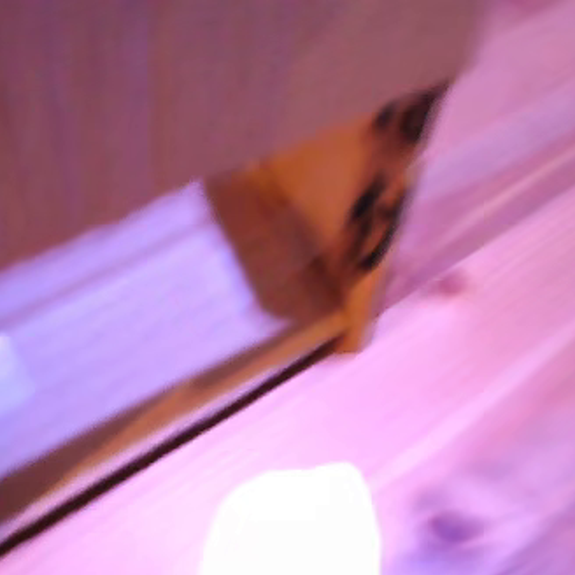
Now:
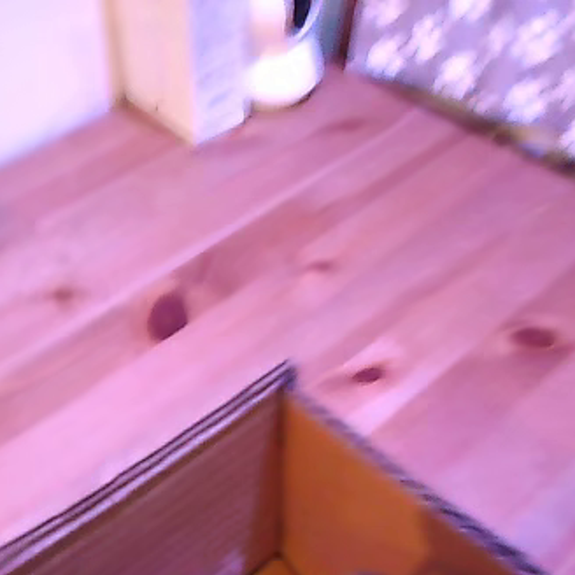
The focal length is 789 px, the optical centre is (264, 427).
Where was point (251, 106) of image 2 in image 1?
out of view
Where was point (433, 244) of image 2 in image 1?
out of view
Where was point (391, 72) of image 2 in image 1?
out of view
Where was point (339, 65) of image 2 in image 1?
out of view
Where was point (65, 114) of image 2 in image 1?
out of view
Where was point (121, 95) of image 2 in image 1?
out of view
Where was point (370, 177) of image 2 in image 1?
out of view
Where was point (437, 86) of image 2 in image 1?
out of view
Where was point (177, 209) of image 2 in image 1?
out of view
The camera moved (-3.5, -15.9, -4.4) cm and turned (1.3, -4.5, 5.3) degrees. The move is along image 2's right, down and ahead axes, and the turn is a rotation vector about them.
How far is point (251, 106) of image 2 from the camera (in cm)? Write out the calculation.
Match in image 1: out of view, so can't triangulate
Depth ≈ 68.2 cm
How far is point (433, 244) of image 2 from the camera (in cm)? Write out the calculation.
Match in image 1: out of view, so can't triangulate
Depth ≈ 56.3 cm
